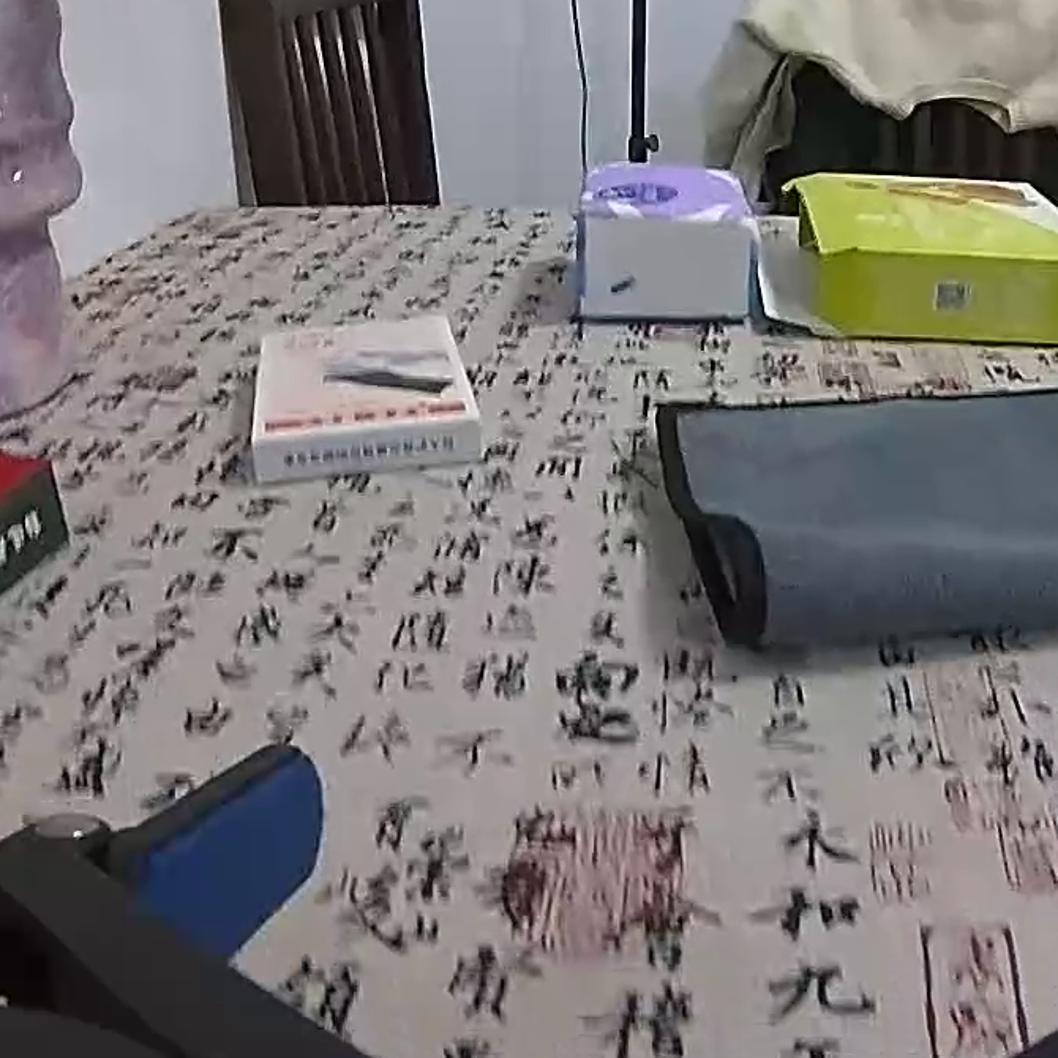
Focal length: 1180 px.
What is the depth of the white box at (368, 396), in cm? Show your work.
Real size ≈ 9.8 cm
Opposite edges: (250, 409), (472, 385)
Apparent size = √((472 - 250)² + (409 - 385)²) = 223 px
Depth = focal length × real size / apparent size = 1180 × 9.8 / 223 = 51.9 cm
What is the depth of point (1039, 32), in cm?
147.6
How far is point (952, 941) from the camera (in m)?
0.26
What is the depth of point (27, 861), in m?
0.08
